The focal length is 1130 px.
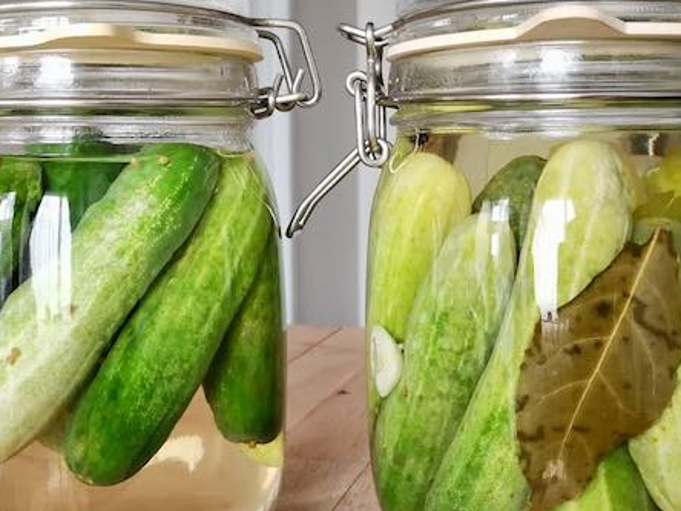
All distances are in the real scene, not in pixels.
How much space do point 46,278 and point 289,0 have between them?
9.17ft

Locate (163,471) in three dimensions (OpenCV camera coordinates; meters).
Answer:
(-0.08, 0.09, 0.48)

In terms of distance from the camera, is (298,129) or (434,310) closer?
(434,310)

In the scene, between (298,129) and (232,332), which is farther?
(298,129)

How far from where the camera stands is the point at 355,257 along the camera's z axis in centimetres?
376

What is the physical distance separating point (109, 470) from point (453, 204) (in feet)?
0.59

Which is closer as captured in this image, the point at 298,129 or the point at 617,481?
the point at 617,481

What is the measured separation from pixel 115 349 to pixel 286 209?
2848mm

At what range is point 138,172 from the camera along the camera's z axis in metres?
0.47

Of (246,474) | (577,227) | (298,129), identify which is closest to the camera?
(577,227)

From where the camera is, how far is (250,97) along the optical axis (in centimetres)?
52

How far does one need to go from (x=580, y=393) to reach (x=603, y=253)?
54 mm

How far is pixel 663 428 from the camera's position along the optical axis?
436 millimetres

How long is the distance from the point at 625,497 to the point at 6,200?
10.8 inches

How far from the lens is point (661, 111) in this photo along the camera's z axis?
1.53 feet

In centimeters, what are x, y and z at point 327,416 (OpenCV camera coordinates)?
(-1, 12, 83)

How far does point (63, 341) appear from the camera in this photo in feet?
1.49

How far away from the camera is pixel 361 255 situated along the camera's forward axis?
381 cm

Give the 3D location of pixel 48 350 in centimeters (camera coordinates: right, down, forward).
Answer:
(-12, 4, 45)

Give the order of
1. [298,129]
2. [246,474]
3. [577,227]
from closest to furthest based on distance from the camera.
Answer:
[577,227] < [246,474] < [298,129]

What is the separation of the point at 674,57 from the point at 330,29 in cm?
306

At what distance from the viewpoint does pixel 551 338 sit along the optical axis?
1.43 feet

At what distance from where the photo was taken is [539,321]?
1.44ft
